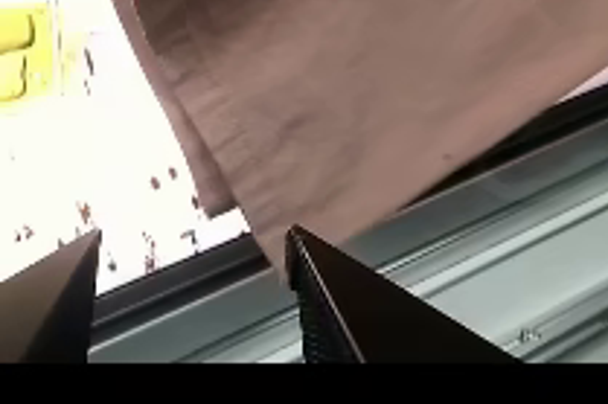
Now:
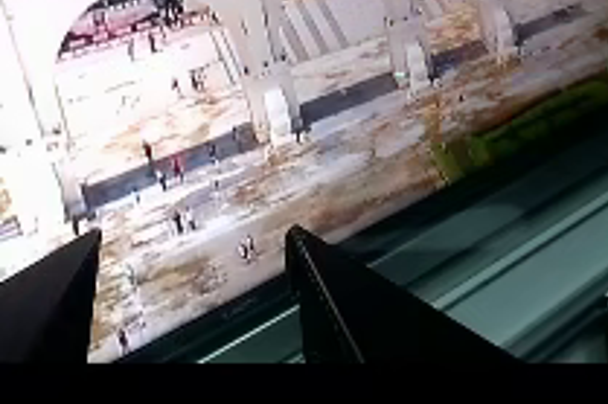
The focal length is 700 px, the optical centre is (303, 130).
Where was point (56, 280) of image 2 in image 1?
on the gripper
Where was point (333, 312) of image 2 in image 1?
on the gripper
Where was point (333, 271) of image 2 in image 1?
on the gripper
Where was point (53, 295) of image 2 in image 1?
on the gripper
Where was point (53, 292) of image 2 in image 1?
on the gripper
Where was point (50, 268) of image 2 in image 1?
on the gripper
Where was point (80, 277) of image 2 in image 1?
on the gripper
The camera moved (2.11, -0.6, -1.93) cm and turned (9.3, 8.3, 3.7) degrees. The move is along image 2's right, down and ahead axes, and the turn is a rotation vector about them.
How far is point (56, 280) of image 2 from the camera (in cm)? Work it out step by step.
Match in image 1: it moves with the camera, so can't triangulate
Estimated depth ≈ 12.9 cm
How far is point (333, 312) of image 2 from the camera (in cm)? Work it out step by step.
Match in image 1: it moves with the camera, so can't triangulate
Estimated depth ≈ 12.5 cm
